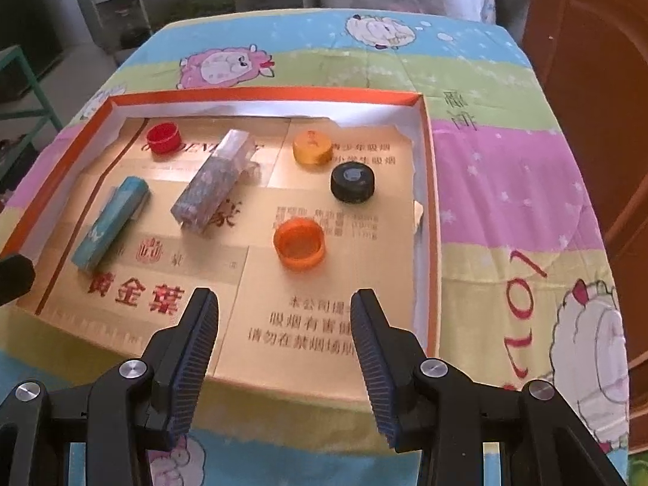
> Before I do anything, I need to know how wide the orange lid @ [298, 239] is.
Roughly 2.9 centimeters
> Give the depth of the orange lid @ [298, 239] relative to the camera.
Roughly 21.9 centimeters
